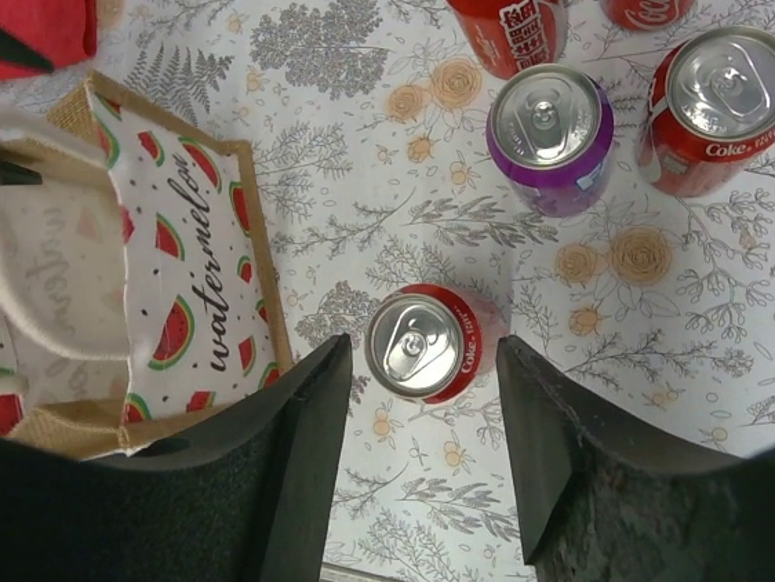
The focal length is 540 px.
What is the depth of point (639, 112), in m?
0.362
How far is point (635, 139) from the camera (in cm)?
36.2
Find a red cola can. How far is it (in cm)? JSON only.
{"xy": [723, 94], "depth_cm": 24.2}
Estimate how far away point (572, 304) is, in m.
0.367
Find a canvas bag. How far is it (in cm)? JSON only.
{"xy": [128, 294], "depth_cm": 29.0}
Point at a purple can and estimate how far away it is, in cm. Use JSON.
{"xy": [549, 123], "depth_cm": 26.6}
